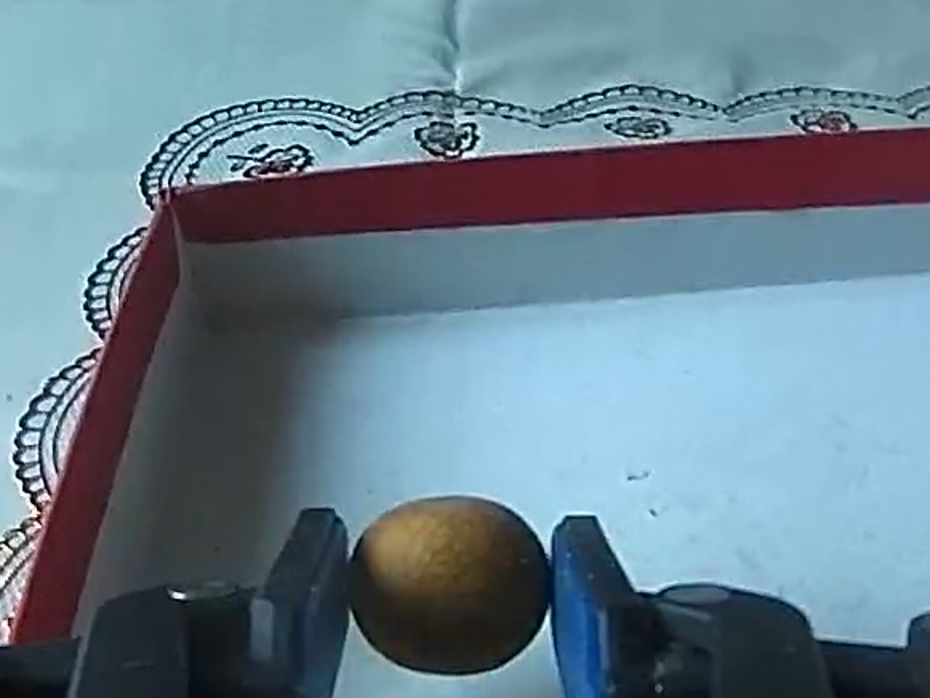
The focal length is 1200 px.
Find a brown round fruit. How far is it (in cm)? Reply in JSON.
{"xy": [448, 589], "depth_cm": 13.2}
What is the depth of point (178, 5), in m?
0.41
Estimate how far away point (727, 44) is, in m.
0.37
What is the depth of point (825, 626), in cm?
18.1
